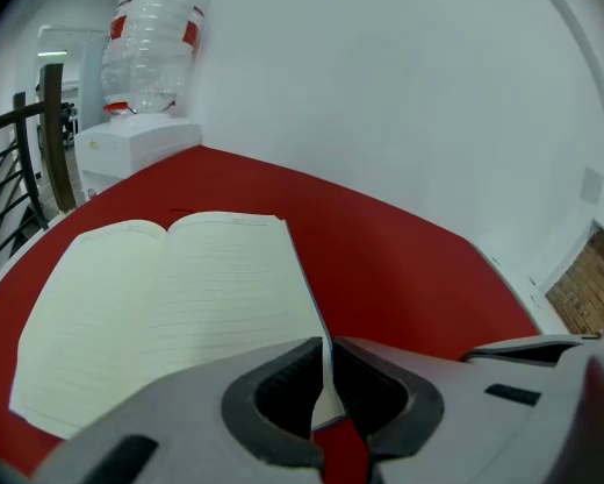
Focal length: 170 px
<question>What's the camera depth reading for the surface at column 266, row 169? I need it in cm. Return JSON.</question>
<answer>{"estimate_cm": 48.2}</answer>
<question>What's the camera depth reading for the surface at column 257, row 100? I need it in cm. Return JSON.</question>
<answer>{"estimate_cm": 43.9}</answer>
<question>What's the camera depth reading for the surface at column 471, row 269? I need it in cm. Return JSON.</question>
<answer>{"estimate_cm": 36.6}</answer>
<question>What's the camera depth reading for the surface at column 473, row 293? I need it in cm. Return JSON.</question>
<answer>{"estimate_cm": 27.6}</answer>
